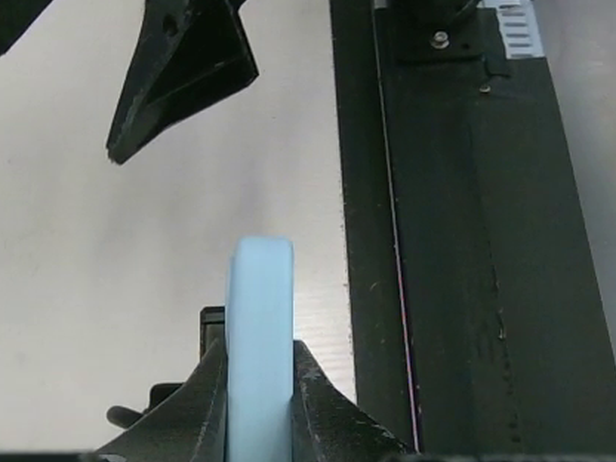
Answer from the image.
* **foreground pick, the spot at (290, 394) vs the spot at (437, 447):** The spot at (290, 394).
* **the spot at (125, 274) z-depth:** 40.3 cm.
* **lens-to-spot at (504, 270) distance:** 40.2 cm.
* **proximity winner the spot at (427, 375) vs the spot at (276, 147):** The spot at (427, 375).
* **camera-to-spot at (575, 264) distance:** 40.4 cm.
